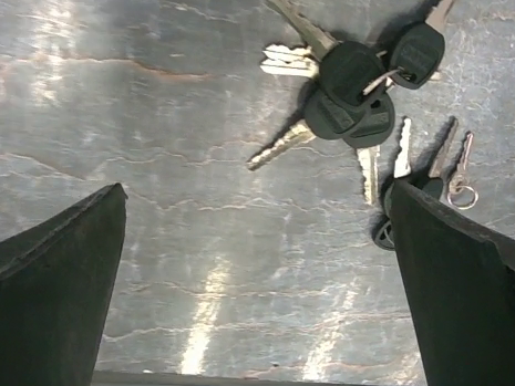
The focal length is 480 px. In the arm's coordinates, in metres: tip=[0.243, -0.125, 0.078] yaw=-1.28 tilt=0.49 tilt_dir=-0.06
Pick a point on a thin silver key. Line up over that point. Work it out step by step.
Thin silver key: at (441, 10)
Where the gripper would land: (230, 112)
Gap right in the picture ≈ 0.093 m
Gap up in the picture ≈ 0.042 m
Picture right, in the arm's axes = (cos(yaw), sin(yaw)) = (cos(-1.28), sin(-1.28)) = (0.287, -0.958)
Picture up, in the arm's axes = (-sin(yaw), cos(yaw)) = (0.958, 0.287)
Move = gap right * picture right + gap up * picture up = 0.093 * (0.287, -0.958) + 0.042 * (0.958, 0.287) = (0.067, -0.077) m
Goal = tip + move = (0.243, -0.125) + (0.067, -0.077) = (0.310, -0.202) m
Distance to move = sqrt(0.067^2 + (-0.077)^2) = 0.102 m
Lined up before the move (within 0.02 m)? 0.102 >= 0.02, so no
